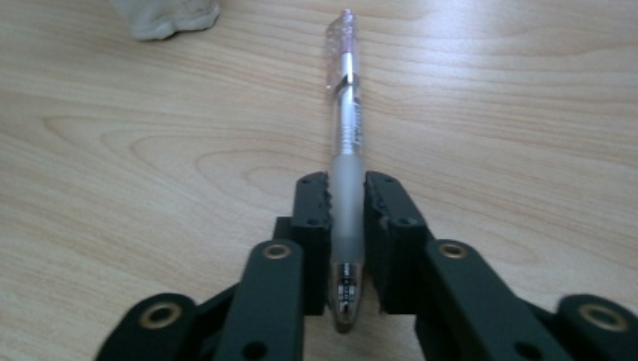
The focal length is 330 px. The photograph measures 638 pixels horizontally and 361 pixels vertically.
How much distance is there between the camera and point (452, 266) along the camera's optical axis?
64mm

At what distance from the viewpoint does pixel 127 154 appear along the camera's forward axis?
0.431 ft

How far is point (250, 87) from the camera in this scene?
0.150m

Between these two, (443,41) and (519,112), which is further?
(443,41)

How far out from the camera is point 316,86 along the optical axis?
5.87 inches

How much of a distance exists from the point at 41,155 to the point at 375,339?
146 mm

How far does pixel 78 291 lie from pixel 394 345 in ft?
0.325

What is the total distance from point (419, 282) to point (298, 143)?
3.02 inches

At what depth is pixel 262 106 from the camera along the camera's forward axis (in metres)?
0.144

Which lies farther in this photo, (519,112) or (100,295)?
(519,112)

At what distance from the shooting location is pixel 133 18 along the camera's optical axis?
0.158 meters

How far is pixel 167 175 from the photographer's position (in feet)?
0.413

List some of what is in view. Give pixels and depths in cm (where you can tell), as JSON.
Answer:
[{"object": "clear pen", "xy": [346, 113]}, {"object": "case", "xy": [164, 15], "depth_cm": 16.1}]

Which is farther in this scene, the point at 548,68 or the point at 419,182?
the point at 548,68

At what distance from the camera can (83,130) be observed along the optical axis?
0.139 meters

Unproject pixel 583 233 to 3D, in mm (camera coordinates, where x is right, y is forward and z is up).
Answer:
(89, 109, -18)

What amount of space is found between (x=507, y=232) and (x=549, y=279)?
18mm

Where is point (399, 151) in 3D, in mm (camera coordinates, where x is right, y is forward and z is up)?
(32, 130, 12)
